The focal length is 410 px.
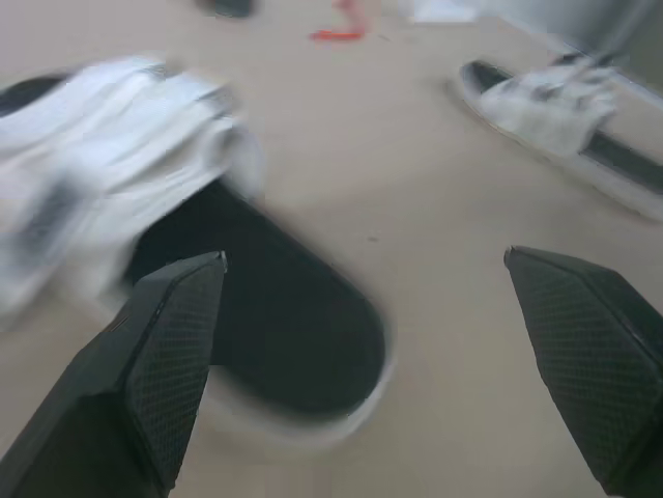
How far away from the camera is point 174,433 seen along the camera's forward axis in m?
0.069

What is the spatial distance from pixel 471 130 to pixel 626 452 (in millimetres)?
407

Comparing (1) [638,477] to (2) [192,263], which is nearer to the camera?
(1) [638,477]

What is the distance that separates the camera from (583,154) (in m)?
0.389

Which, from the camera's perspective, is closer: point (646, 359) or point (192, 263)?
point (646, 359)

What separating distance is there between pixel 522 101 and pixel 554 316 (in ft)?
1.244

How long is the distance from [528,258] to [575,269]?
0.67 inches

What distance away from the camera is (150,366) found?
63 mm

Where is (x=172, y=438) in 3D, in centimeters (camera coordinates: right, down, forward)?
(-2.7, 3.2, 6.8)

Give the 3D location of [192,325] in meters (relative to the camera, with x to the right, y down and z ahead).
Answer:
(-0.028, 0.015, 0.080)

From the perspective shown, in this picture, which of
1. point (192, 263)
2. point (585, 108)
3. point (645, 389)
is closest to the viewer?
point (645, 389)

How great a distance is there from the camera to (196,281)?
0.084 m

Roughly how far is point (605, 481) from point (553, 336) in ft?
0.086

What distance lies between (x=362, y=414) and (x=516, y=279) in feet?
0.290

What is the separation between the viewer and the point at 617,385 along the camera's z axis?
6.4 cm

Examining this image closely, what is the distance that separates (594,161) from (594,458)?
0.394 m

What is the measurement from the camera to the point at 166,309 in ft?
0.225

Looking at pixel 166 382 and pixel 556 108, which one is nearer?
pixel 166 382

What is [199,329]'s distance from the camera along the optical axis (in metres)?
0.084

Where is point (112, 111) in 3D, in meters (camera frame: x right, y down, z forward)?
(-0.100, -0.061, 0.182)

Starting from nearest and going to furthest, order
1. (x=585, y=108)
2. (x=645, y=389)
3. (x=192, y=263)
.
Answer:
(x=645, y=389) < (x=192, y=263) < (x=585, y=108)

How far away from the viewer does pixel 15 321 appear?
0.151m

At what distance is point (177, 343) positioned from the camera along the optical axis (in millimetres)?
72
